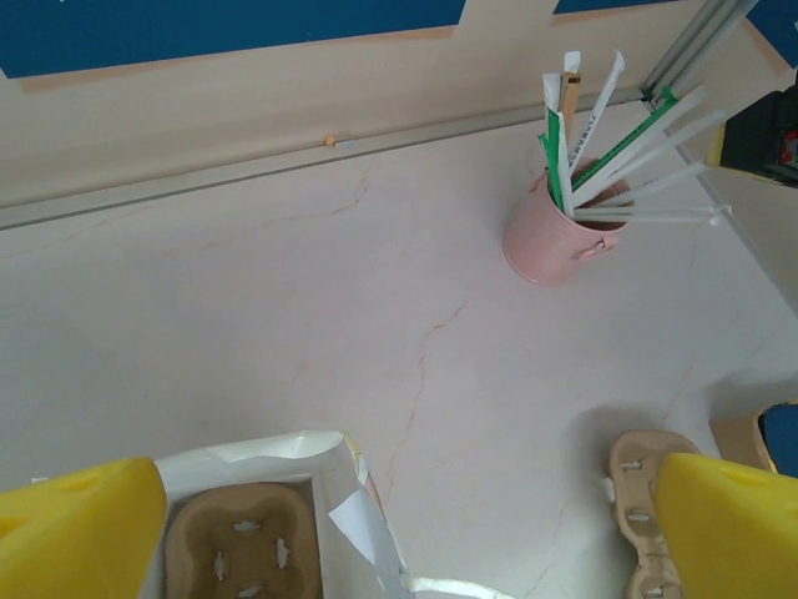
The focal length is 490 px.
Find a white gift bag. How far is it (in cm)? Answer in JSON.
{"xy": [268, 453], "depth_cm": 18.7}
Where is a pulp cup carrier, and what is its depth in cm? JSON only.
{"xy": [243, 543], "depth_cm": 39.5}
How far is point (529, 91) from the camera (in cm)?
67.1
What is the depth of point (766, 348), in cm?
58.0
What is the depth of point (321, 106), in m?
0.549
